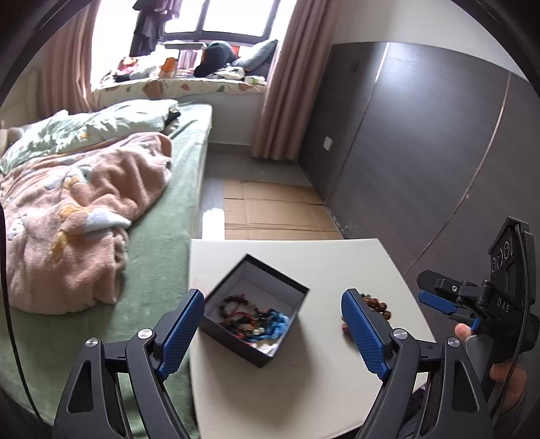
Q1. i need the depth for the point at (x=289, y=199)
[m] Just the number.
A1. 1.369

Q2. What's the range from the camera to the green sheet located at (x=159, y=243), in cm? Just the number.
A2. 33.8

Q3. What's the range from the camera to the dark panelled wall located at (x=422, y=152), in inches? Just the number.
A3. 25.0

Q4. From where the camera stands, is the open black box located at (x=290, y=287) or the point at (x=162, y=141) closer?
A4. open black box located at (x=290, y=287)

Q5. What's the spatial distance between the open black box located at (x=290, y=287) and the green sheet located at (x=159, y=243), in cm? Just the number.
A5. 24.4

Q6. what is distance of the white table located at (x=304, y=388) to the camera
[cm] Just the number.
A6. 21.8

